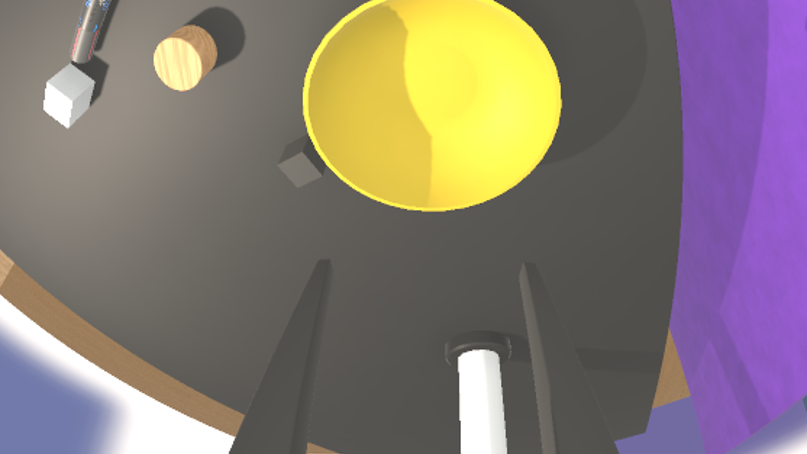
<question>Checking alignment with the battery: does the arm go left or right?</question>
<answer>left</answer>
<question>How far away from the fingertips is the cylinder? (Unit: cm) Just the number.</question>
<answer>21</answer>
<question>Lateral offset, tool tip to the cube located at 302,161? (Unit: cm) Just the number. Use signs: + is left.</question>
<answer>9</answer>
